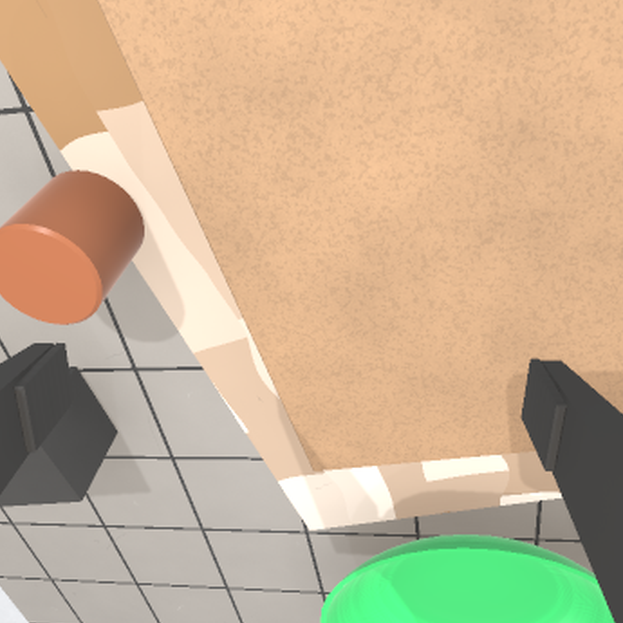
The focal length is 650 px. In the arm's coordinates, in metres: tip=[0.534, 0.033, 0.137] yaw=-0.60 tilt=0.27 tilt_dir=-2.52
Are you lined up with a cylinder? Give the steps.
Cylinder: at (65, 248)
Spot straight below the gripper: (336, 218)
Gap right in the image ≈ -0.082 m
Gap up in the image ≈ -0.006 m
Image right, in the arm's axes = (cos(yaw), sin(yaw)) = (cos(-0.60), sin(-0.60)) = (0.825, -0.565)
Image up, in the arm's axes = (-sin(yaw), cos(yaw)) = (0.565, 0.825)
Move = gap right × image right + gap up × image up = -0.082 × (0.825, -0.565) + (-0.006) × (0.565, 0.825) = (-0.071, 0.041) m
New position = tip + move = (0.534, 0.033) + (-0.071, 0.041) = (0.463, 0.074) m
Length of the move = √((-0.071)² + 0.041²) = 0.082 m
Lined up (within 0.02 m)? 0.082 ≥ 0.02, so no
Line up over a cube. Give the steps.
Cube: at (65, 454)
Spot straight below the gripper: (336, 218)
Gap right in the image ≈ -0.112 m
Gap up in the image ≈ -0.116 m
Image right, in the arm's axes = (cos(yaw), sin(yaw)) = (cos(-0.60), sin(-0.60)) = (0.825, -0.565)
Image up, in the arm's axes = (-sin(yaw), cos(yaw)) = (0.565, 0.825)
Move = gap right × image right + gap up × image up = -0.112 × (0.825, -0.565) + (-0.116) × (0.565, 0.825) = (-0.158, -0.032) m
New position = tip + move = (0.534, 0.033) + (-0.158, -0.032) = (0.376, 0.001) m
Length of the move = √((-0.158)² + (-0.032)²) = 0.161 m
Already lined up (within 0.02 m)? 0.161 ≥ 0.02, so no
